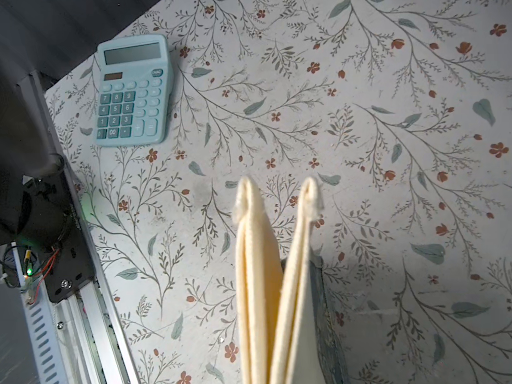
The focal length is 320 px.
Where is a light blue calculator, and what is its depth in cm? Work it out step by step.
Pixel: (137, 84)
Opposite edges: (133, 145), (135, 36)
Size in the image = sqrt((135 - 133)^2 + (145 - 36)^2) = 109 px
True size ≈ 14.9 cm
Depth = focal length * true size / size in the image = 320 * 14.9 / 109 = 43.7 cm
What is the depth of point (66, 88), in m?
0.543
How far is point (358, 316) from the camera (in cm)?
33.4
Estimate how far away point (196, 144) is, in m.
0.443
